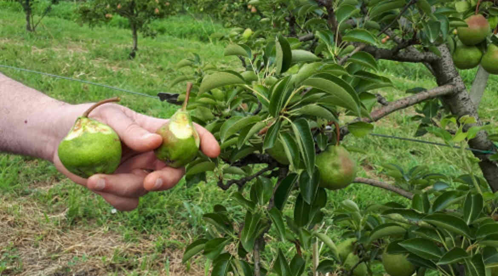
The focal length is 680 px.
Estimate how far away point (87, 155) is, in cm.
75.0
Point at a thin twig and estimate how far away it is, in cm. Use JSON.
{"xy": [384, 187], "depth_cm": 97.8}
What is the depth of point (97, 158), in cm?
75.5
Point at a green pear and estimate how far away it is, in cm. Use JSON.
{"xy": [178, 138], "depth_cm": 75.8}
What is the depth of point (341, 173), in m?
0.751
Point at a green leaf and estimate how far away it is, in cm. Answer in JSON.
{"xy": [334, 93], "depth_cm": 67.3}
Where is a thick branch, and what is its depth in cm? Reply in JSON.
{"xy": [404, 104], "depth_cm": 90.0}
